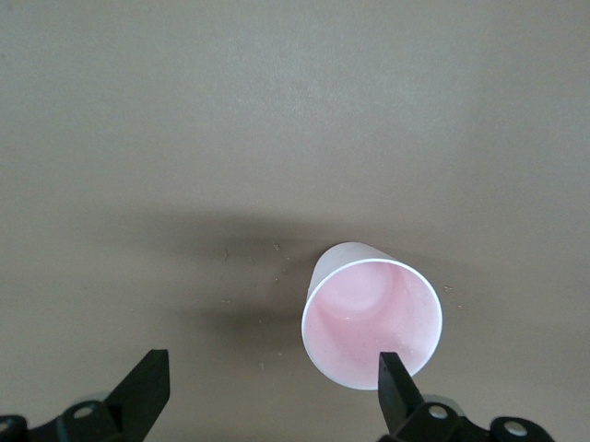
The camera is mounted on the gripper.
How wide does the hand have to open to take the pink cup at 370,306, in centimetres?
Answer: approx. 7.6 centimetres
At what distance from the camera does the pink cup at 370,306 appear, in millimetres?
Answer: approx. 273 millimetres
